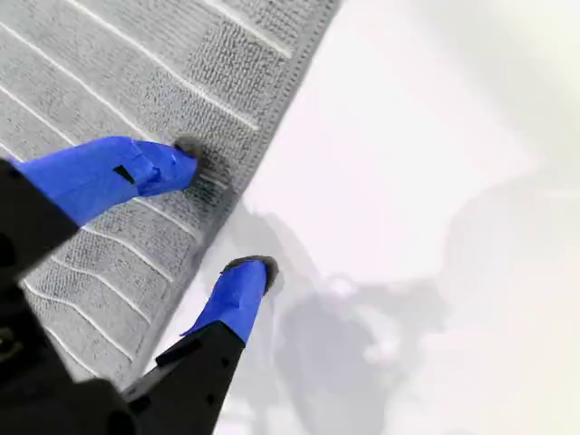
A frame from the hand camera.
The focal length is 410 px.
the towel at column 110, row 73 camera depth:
172 mm.
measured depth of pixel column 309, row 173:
155 mm.
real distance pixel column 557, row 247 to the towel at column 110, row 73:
181 mm.
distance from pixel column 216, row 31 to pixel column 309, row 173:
64 mm.
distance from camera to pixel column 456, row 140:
138 mm.
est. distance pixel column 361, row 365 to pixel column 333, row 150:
84 mm.
